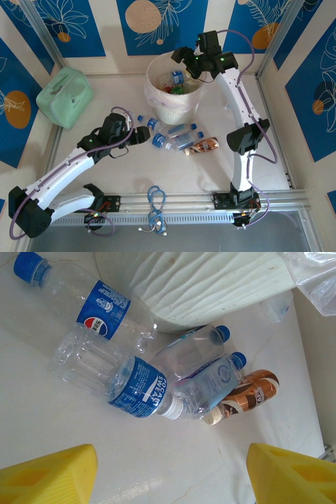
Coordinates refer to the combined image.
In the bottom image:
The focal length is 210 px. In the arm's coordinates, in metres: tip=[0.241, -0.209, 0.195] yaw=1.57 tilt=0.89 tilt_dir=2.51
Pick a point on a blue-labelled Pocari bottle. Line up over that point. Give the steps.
Blue-labelled Pocari bottle: at (123, 380)
Going straight down, the gripper lands at: (79, 438)
Error right in the picture ≈ 0.026 m
Error up in the picture ≈ 0.059 m
Picture right, in the arm's axes = (cos(yaw), sin(yaw)) = (cos(1.57), sin(1.57)) = (0.001, 1.000)
Picture up, in the arm's axes = (-sin(yaw), cos(yaw)) = (-1.000, 0.001)
Move = error right × picture right + error up × picture up = 0.026 × (0.001, 1.000) + 0.059 × (-1.000, 0.001) = (-0.059, 0.026) m
Goal = tip + move = (0.241, -0.209) + (-0.059, 0.026) = (0.182, -0.183) m
Distance to move = √((-0.059)² + 0.026²) = 0.064 m
Lined up already (within 0.02 m)? 0.064 ≥ 0.02, so no
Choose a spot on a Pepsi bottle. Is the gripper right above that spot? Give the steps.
Pepsi bottle: at (100, 310)
Going straight down, the gripper lands at: (79, 438)
Error right in the picture ≈ -0.003 m
Error up in the picture ≈ 0.132 m
Picture right, in the arm's axes = (cos(yaw), sin(yaw)) = (cos(1.57), sin(1.57)) = (0.001, 1.000)
Picture up, in the arm's axes = (-sin(yaw), cos(yaw)) = (-1.000, 0.001)
Move = error right × picture right + error up × picture up = -0.003 × (0.001, 1.000) + 0.132 × (-1.000, 0.001) = (-0.132, -0.003) m
Goal = tip + move = (0.241, -0.209) + (-0.132, -0.003) = (0.109, -0.212) m
Distance to move = √((-0.132)² + (-0.003)²) = 0.132 m
Lined up (within 0.02 m)? 0.132 ≥ 0.02, so no
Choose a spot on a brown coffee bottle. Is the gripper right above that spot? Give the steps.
Brown coffee bottle: at (246, 392)
Going straight down, the gripper lands at: (79, 438)
Error right in the picture ≈ 0.248 m
Error up in the picture ≈ 0.065 m
Picture right, in the arm's axes = (cos(yaw), sin(yaw)) = (cos(1.57), sin(1.57)) = (0.001, 1.000)
Picture up, in the arm's axes = (-sin(yaw), cos(yaw)) = (-1.000, 0.001)
Move = error right × picture right + error up × picture up = 0.248 × (0.001, 1.000) + 0.065 × (-1.000, 0.001) = (-0.065, 0.248) m
Goal = tip + move = (0.241, -0.209) + (-0.065, 0.248) = (0.176, 0.039) m
Distance to move = √((-0.065)² + 0.248²) = 0.256 m
Lined up (within 0.02 m)? 0.256 ≥ 0.02, so no
